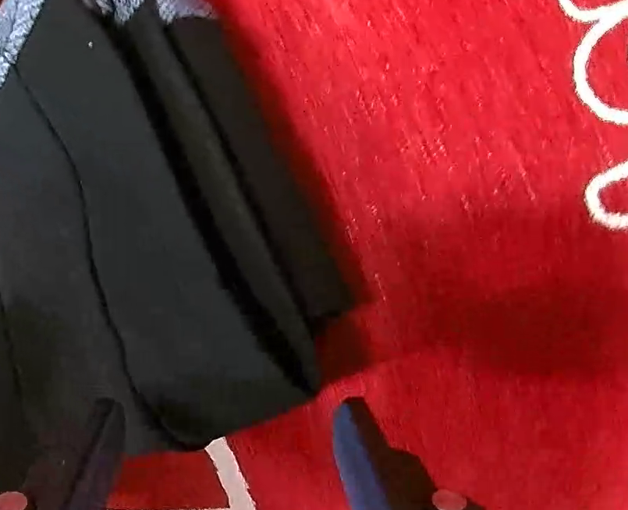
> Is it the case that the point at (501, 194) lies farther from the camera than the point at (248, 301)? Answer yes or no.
Yes.
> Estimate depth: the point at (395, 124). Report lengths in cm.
~16.5 cm.
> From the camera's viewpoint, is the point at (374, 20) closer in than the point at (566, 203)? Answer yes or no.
No.
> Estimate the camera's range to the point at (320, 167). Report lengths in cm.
~17.5 cm.
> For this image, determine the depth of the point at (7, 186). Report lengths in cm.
~15.6 cm.
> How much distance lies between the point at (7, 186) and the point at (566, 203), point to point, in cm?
~20.1 cm.
